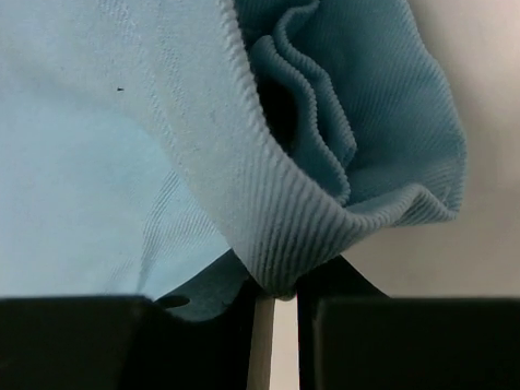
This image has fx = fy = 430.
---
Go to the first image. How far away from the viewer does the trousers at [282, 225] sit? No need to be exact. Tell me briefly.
Roughly 90 millimetres.
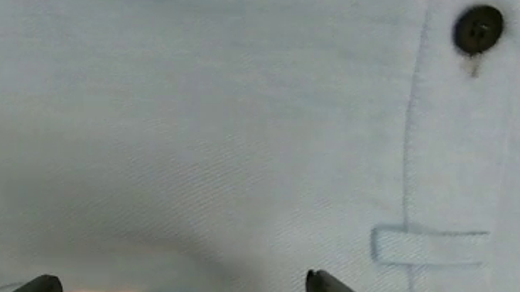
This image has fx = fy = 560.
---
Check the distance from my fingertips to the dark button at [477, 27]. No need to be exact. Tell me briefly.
162 millimetres away.
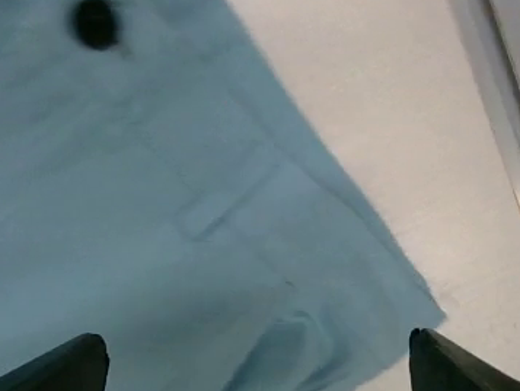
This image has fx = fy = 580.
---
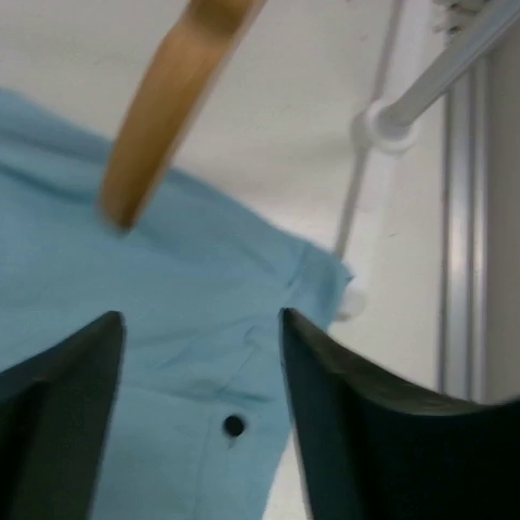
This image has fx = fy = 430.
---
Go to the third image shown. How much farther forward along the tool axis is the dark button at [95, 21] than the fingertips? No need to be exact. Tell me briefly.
The dark button at [95, 21]: 141 millimetres.
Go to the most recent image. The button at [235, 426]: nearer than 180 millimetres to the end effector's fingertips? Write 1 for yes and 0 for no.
0
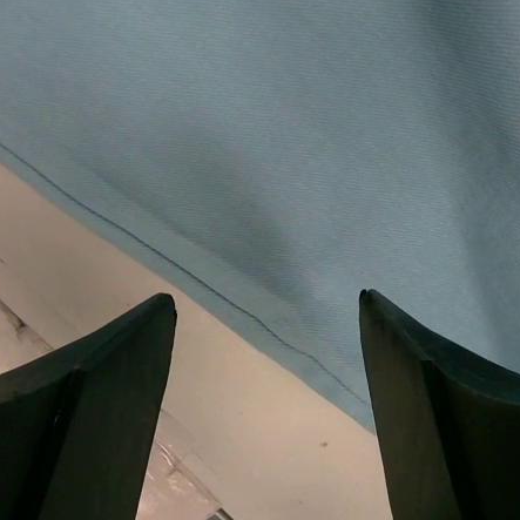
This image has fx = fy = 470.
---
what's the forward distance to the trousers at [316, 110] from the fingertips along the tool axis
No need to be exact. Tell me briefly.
Roughly 80 millimetres ahead of the tips.
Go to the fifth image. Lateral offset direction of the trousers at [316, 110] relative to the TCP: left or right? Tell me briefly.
Easy: right.
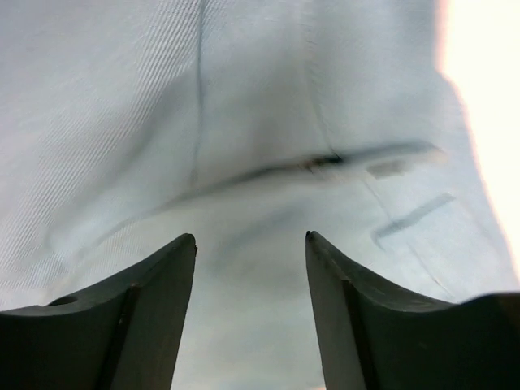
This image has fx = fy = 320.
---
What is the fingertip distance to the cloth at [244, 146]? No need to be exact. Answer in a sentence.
That's about 53 millimetres.
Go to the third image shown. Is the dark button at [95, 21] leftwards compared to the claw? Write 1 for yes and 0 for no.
1
